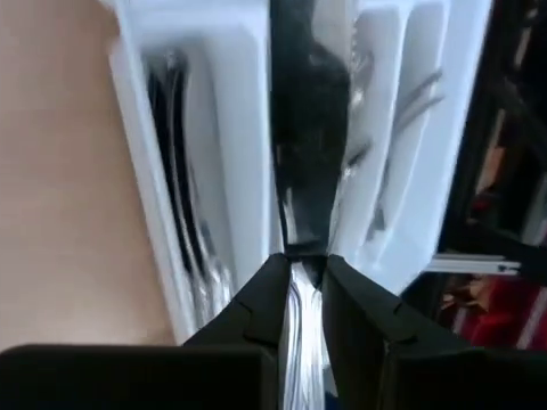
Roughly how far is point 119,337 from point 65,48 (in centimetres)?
15.5

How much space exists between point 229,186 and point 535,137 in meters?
0.416

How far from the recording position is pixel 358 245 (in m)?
0.321

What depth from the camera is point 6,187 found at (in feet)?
0.471

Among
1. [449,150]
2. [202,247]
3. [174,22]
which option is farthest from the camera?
[449,150]

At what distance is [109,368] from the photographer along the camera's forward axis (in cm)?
3.4

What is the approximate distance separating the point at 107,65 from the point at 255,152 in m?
0.076

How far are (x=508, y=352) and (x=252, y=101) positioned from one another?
150 mm

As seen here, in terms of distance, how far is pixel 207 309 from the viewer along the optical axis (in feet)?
0.729

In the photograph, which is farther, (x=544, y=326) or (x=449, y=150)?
(x=544, y=326)

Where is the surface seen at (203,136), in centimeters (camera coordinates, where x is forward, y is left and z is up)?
(18.5, 3.5, 3.5)

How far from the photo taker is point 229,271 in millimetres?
227

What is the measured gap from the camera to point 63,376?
0.035 m

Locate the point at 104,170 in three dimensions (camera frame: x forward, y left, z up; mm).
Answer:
(170, 80, 16)

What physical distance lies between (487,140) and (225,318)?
1.821 ft

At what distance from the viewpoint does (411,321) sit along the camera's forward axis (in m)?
0.066

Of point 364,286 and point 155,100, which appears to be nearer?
point 364,286

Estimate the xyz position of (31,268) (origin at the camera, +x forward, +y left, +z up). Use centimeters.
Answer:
(16.1, 10.9, -2.9)

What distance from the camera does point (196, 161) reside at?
186 millimetres

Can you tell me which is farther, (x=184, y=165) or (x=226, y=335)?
(x=184, y=165)

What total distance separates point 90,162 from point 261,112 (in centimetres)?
8.1

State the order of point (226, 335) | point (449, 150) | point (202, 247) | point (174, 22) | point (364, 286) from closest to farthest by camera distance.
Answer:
point (226, 335) → point (364, 286) → point (174, 22) → point (202, 247) → point (449, 150)

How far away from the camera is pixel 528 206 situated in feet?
2.611
